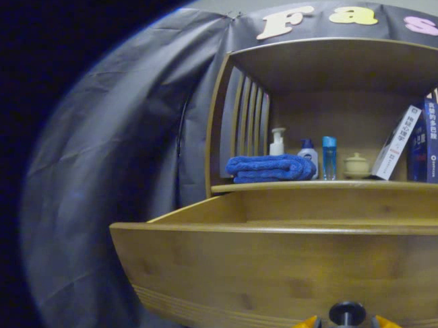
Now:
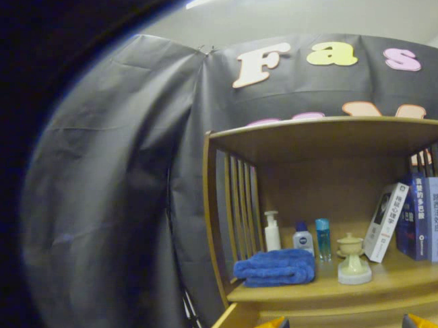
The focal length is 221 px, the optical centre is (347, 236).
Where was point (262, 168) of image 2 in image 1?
[276, 96]
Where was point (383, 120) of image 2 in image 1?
[396, 43]
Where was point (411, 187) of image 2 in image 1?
[423, 110]
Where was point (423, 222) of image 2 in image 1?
[435, 143]
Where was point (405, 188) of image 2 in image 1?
[418, 111]
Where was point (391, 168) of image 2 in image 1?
[407, 104]
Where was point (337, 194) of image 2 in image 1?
[349, 122]
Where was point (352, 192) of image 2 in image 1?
[364, 122]
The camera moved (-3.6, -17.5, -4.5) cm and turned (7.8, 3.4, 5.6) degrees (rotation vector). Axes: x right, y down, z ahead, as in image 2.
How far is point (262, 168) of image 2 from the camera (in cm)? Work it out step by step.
Same point in image 1: (276, 96)
Lens distortion: too large to triangulate
Depth by eye ~ 68.7 cm
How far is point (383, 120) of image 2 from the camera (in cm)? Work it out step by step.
Same point in image 1: (396, 43)
Lens distortion: too large to triangulate
Depth by eye ~ 37.5 cm
